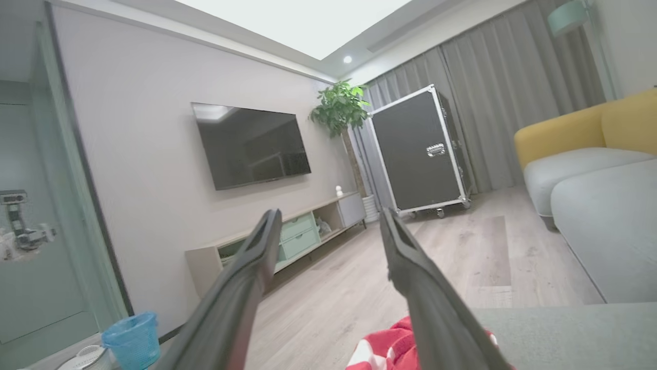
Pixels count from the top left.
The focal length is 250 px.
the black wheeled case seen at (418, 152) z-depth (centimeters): 259.0
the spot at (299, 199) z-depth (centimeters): 281.2
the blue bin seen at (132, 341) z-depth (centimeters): 126.6
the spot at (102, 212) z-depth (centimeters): 146.9
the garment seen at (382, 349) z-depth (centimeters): 32.4
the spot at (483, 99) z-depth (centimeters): 314.3
